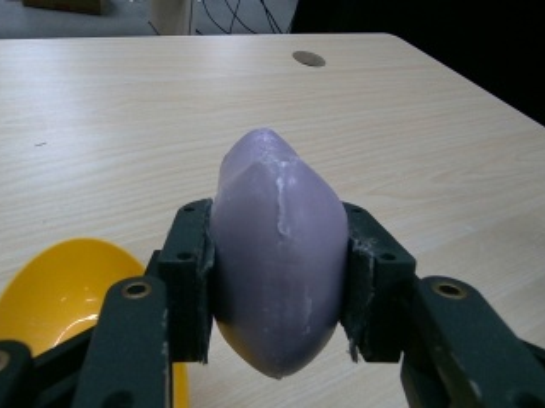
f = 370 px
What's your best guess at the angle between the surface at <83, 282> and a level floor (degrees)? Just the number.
55
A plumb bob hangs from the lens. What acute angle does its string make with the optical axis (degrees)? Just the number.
47
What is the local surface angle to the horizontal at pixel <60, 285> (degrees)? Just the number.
57
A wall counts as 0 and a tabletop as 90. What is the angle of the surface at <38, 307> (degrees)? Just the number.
29
